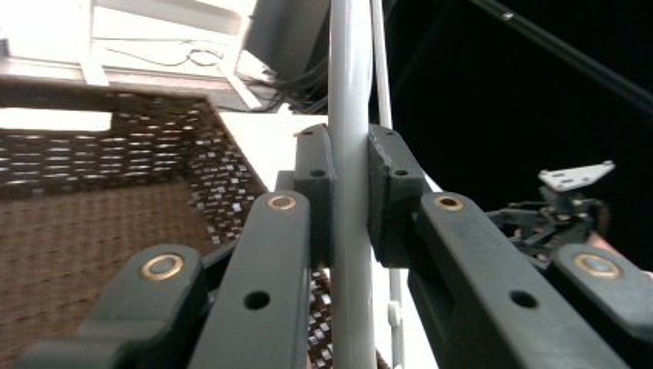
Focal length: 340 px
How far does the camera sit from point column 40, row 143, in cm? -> I'd say 30.1 cm.
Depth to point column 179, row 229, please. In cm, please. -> Depth: 35.8 cm.
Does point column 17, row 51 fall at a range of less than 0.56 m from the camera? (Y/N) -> N
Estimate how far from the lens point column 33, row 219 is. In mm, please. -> 297 mm.
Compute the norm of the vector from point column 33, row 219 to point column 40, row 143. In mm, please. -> Around 68 mm.
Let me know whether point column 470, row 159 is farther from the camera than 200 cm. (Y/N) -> N
